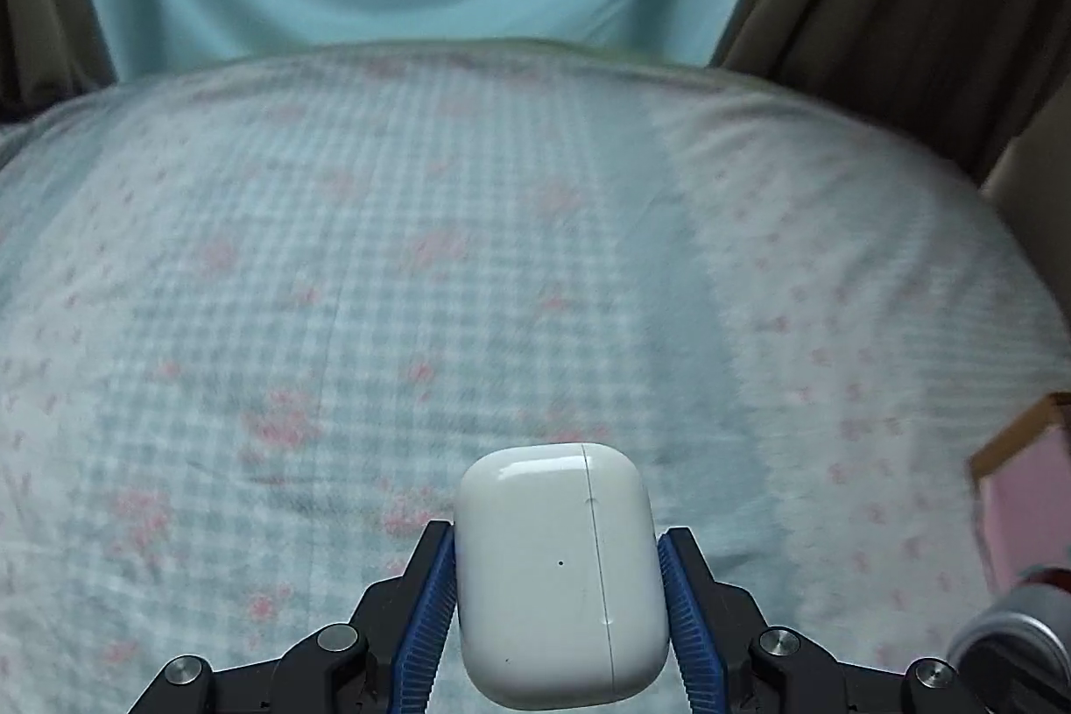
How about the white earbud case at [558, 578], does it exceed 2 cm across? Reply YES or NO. YES
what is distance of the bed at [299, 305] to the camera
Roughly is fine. 32 cm
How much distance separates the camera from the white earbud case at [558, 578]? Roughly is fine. 10 cm
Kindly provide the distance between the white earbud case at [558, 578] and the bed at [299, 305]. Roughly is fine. 29 cm
